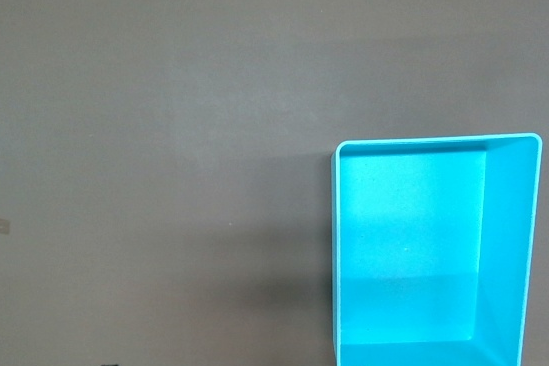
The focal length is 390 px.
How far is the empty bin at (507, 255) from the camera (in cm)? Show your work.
Actual size ≈ 24.8 cm
Edges: (333, 259), (531, 258)
Size in the image = √((531 − 333)² + (259 − 258)²) = 198 px
Depth = focal length × actual size / size in the image = 390 × 24.8 / 198 = 48.8 cm
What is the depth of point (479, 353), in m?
0.57
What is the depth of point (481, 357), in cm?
55.7
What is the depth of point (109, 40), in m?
0.53
